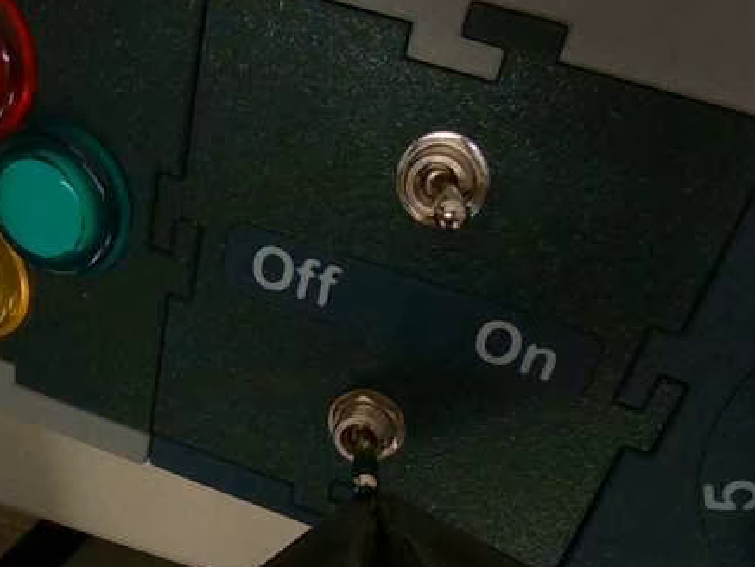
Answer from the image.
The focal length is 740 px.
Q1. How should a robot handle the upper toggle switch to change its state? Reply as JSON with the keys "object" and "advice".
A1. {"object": "upper toggle switch", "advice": "Push the tip of the lever gently sideways toward the wanted label until it flips, without pulling on it or pressing hard into the panel."}

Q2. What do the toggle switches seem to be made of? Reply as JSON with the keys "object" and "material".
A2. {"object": "toggle switches", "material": "shiny metal"}

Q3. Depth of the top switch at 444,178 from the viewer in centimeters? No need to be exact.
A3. 13

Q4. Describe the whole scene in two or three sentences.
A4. A dark panel made of interlocking, puzzle-like sections holds two metal toggle switches, with the words "Off" and "On" printed between them. Red, green and yellow round buttons are at the left edge, and part of a section with the number 5 shows at the right. A dark, pointed gripper reaches in from the bottom, at the lower switch.

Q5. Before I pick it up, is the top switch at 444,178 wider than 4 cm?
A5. No.

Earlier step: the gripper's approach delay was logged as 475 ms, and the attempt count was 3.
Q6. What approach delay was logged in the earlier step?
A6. The approach delay was logged as 475 ms.

